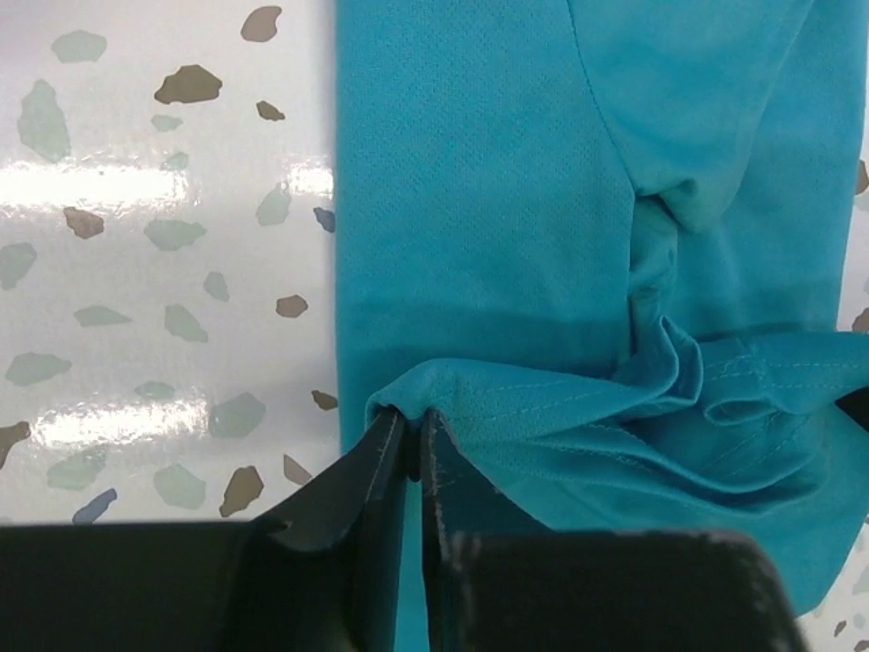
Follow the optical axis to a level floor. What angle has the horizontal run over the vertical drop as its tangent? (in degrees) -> ~18 degrees
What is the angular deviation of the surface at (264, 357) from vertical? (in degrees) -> ~90 degrees
